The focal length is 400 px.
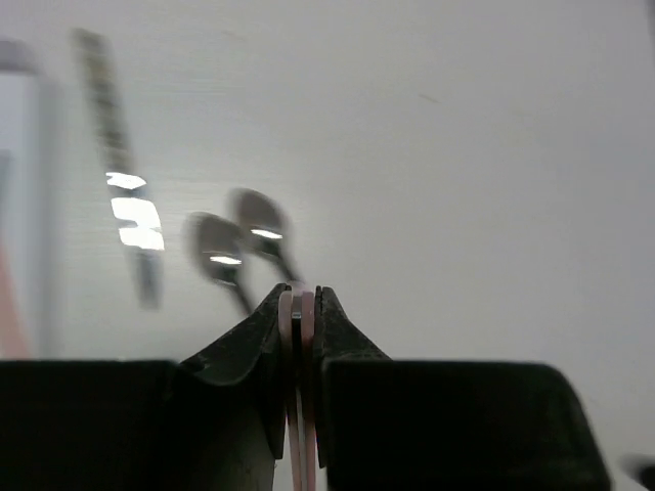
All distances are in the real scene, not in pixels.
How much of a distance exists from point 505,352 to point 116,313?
375 millimetres

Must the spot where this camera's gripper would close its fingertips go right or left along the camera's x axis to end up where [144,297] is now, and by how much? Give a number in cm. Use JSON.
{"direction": "left", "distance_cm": 13.6}

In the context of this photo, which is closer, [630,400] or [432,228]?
[432,228]

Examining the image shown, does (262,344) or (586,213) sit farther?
(586,213)

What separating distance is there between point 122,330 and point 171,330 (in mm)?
37

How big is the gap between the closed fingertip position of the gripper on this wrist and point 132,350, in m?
0.230

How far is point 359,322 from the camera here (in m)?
0.376

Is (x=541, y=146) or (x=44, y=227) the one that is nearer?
(x=44, y=227)

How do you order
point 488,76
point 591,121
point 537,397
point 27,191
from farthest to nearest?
point 591,121 > point 488,76 > point 27,191 > point 537,397

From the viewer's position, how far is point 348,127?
392mm

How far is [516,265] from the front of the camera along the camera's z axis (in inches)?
17.08

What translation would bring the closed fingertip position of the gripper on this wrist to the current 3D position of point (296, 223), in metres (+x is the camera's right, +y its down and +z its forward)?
(-0.016, -0.040, 0.218)

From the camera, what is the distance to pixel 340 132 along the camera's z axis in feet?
1.277

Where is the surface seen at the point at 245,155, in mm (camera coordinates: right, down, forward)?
(-67, -84, 360)

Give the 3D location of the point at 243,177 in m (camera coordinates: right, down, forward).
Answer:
(-0.068, -0.064, 0.357)

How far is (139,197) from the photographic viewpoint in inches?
13.01

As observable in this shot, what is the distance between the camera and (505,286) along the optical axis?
42.7 centimetres

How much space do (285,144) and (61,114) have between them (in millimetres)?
183

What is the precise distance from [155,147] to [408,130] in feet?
0.803

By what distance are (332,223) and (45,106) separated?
0.254 meters

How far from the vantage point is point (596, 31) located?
1.663 feet

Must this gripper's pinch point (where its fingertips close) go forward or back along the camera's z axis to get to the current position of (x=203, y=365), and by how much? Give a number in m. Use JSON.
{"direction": "back", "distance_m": 0.074}

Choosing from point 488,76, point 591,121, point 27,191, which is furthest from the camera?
point 591,121

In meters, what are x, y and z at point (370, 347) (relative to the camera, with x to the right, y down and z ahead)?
(0.012, 0.022, 0.092)

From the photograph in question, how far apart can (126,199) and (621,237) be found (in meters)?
0.549

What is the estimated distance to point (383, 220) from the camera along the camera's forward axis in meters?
0.393

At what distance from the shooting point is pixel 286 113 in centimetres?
37.5
